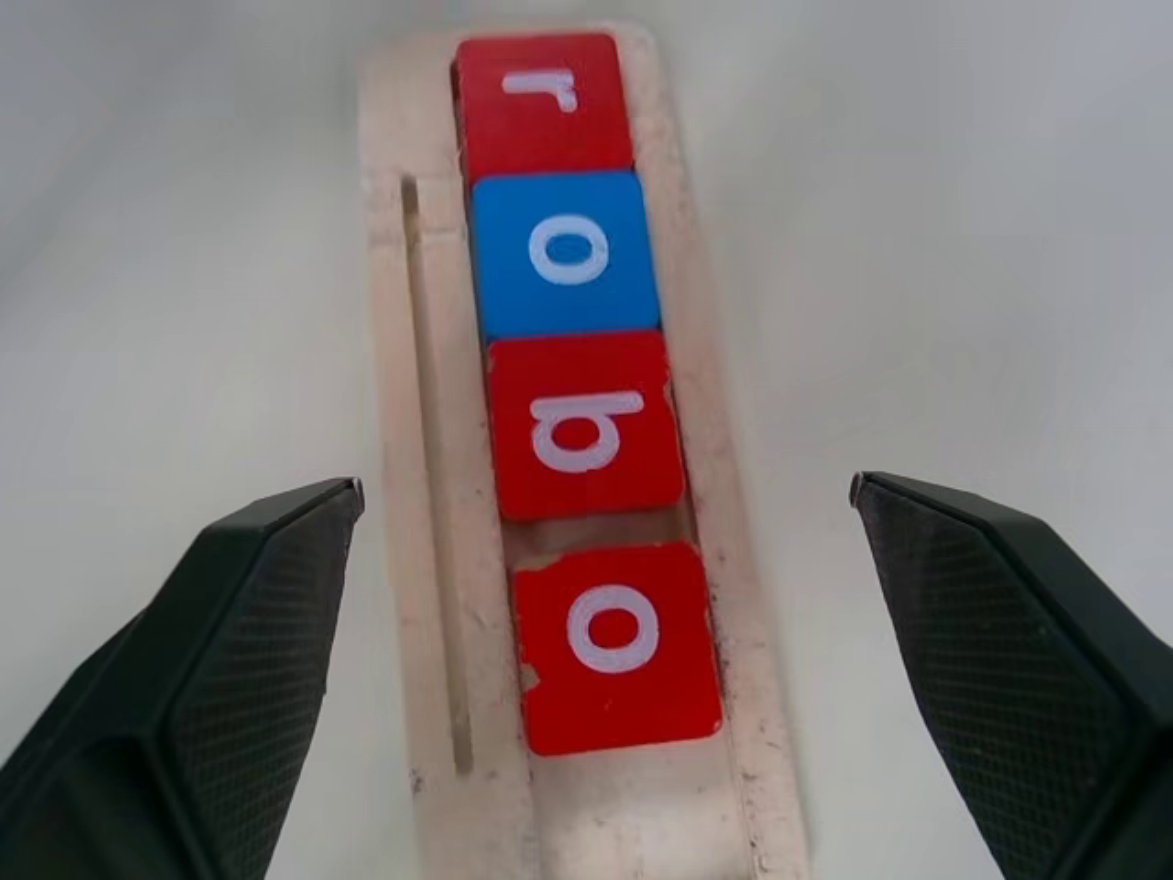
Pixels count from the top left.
Planning a pinch grasp on the blue block located at (559, 239): how wide is it?
Answer: about 3.2 centimetres
